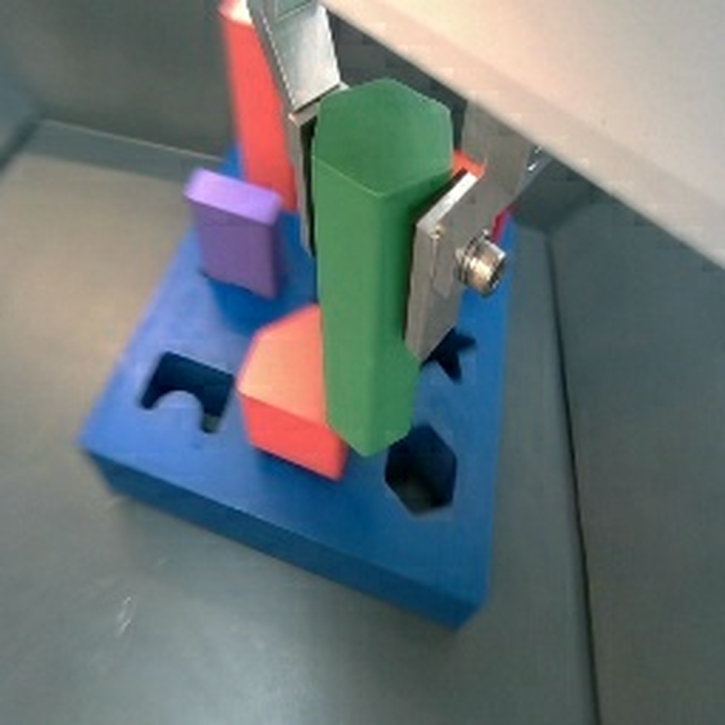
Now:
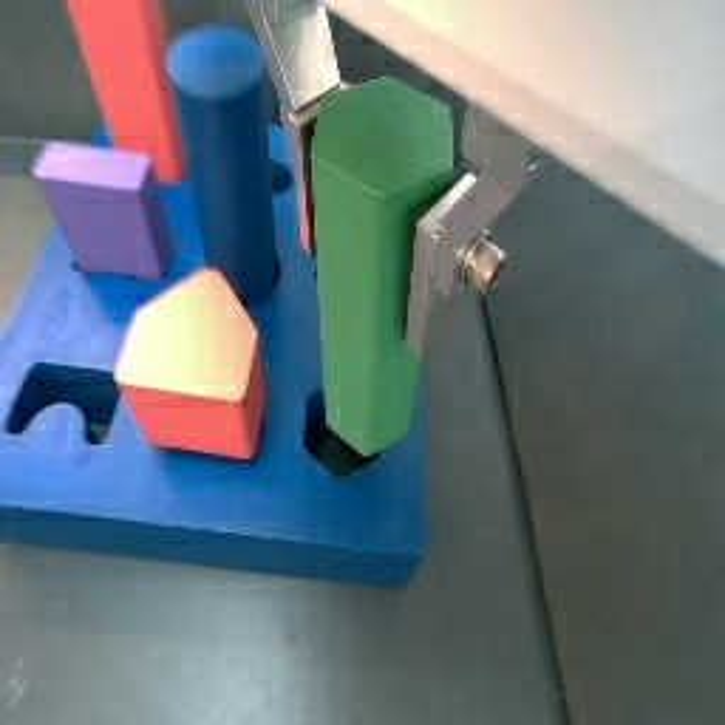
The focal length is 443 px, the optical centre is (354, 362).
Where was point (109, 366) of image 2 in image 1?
[224, 367]
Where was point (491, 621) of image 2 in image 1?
[542, 689]
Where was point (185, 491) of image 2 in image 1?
[277, 493]
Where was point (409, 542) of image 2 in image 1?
[471, 591]
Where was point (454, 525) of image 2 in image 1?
[515, 584]
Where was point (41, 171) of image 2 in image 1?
[189, 193]
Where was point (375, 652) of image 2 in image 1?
[425, 684]
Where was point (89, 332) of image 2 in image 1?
[210, 334]
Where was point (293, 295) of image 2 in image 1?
hidden
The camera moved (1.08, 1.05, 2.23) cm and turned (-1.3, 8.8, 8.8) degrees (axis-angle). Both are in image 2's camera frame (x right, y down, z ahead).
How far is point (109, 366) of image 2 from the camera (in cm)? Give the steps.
Match in image 1: (224, 367)
Lens distortion: small
Corrected for the turn = (224, 367) rotated by (1.3, -8.8, -8.8) degrees = (148, 383)
Shift in x = 148 − 109 = 39 px
Pixels from centre = 148 − 354 = -206 px
Depth = (focal length × move right − pixels from centre × move ahead) / shift = (443 × 1.08 − (-206) × 2.23) / 39 = (478.44 − (-459.38)) / 39 = 937.82 / 39 = 24.0 cm
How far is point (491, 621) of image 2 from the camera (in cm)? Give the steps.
Match in image 1: (542, 689)
Lens distortion: small, but non-square pixels can throw off triangulation
Estimated depth ≈ 24.4 cm
